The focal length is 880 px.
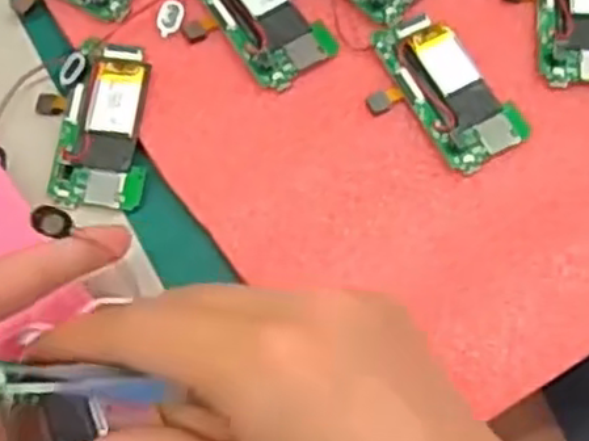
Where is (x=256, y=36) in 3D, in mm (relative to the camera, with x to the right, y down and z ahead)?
(-16, -79, 375)

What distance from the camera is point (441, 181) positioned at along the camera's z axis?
1.175 feet

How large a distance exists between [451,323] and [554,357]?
0.130ft

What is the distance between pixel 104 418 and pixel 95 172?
11.8 centimetres

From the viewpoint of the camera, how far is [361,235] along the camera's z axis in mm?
352

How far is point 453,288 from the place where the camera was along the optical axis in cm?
34.3

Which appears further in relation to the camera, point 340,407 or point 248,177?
point 248,177

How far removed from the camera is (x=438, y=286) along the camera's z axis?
344mm

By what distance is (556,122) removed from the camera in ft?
1.196

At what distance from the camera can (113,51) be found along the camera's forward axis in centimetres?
37.7

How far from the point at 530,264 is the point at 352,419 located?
145 millimetres

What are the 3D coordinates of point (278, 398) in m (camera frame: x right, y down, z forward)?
(-0.004, 0.046, 0.231)

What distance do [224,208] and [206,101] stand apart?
5.0 cm

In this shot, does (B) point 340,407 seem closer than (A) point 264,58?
Yes

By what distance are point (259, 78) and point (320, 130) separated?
3.5 centimetres

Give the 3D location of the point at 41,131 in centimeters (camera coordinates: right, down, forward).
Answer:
(-10.9, -3.8, 37.8)

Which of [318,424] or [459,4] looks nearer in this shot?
[318,424]

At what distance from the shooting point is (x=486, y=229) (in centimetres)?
35.2

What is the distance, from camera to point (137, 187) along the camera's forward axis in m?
0.365

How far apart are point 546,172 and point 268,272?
120 mm

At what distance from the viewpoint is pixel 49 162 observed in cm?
37.3
